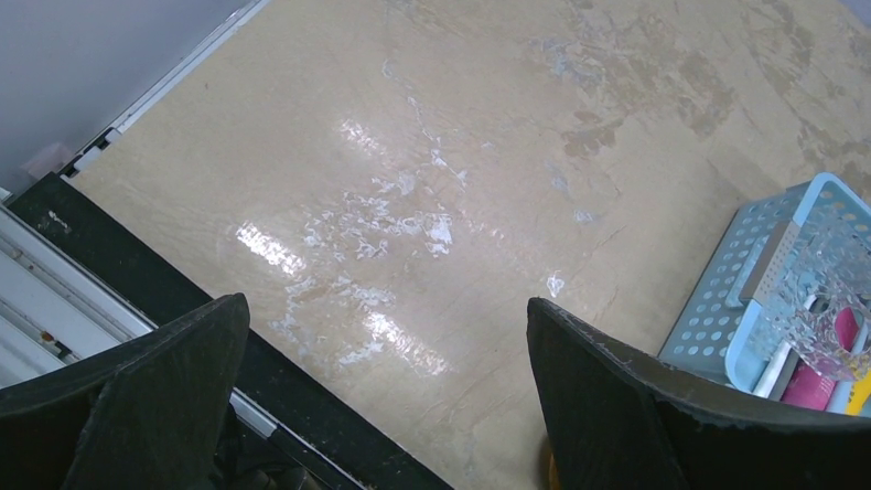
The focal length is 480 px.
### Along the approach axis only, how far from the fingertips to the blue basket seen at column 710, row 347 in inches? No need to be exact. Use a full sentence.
The along-axis distance from the fingertips to the blue basket works out to 4 inches.

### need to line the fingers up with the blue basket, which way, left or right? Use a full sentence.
With the gripper as reference, the blue basket sits to the right.

